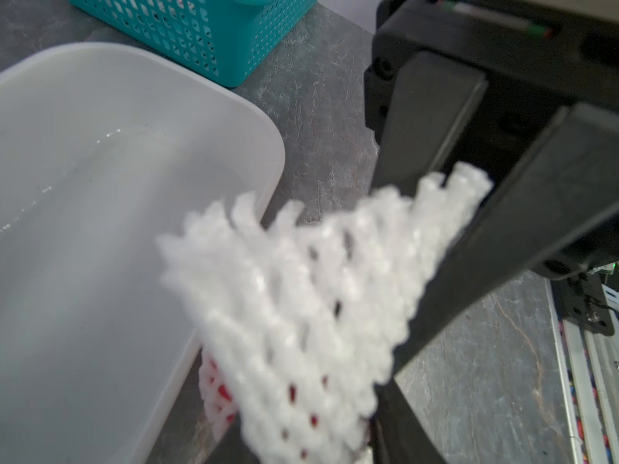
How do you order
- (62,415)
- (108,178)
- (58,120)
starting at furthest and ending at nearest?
1. (108,178)
2. (58,120)
3. (62,415)

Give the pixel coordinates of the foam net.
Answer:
(306,281)

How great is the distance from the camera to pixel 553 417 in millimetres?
226

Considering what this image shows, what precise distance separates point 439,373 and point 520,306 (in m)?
0.132

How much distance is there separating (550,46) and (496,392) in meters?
0.261

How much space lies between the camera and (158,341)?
17.3cm

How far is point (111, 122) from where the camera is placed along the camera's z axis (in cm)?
20.7

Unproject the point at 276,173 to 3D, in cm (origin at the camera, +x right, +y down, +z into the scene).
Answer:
(-2.2, -3.7, 17.6)

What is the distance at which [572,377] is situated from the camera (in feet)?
0.822

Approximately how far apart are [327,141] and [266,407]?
0.910 ft

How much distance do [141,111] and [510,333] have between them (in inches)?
15.08

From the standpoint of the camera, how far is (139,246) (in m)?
0.194

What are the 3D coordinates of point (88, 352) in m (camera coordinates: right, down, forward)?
(-0.132, 0.067, 0.162)

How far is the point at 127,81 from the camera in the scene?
0.192 meters

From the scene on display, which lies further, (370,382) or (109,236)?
(109,236)

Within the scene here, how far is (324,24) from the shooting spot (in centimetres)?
40.5

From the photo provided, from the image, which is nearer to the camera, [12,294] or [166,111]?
[12,294]

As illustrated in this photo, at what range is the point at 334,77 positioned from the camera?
35.2 cm
